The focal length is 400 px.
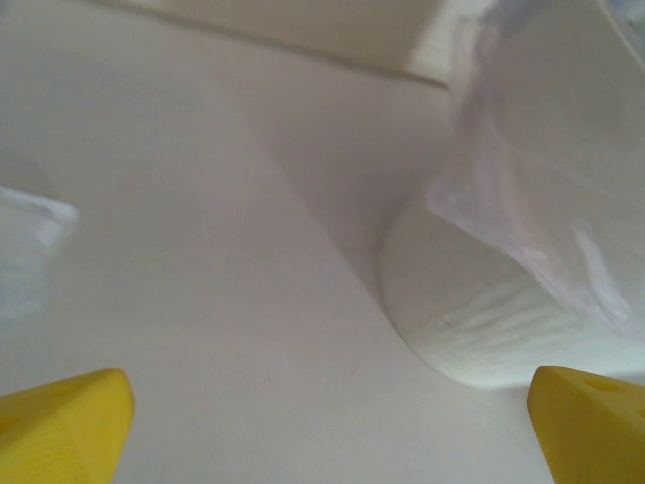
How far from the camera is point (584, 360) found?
257 millimetres

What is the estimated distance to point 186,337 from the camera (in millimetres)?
345

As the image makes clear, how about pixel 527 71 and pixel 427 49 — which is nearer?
pixel 527 71

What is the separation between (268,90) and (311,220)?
19.7 centimetres

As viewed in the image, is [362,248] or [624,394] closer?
[624,394]

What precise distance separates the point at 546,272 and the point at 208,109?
407mm

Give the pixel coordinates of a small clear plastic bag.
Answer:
(25,247)

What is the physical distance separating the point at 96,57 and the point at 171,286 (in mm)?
306

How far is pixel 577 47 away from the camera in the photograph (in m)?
0.172

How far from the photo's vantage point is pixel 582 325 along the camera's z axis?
0.226 metres

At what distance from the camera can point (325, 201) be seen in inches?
17.74

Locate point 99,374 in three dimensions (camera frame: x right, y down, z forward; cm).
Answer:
(-5.0, 2.9, 8.7)

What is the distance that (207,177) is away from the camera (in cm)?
42.5

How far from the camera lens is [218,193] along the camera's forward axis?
419mm

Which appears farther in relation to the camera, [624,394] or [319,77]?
[319,77]

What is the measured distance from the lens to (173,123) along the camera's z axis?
0.447m

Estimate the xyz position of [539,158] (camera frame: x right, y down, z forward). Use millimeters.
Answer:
(103, -39, 188)

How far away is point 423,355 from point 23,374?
0.339 m
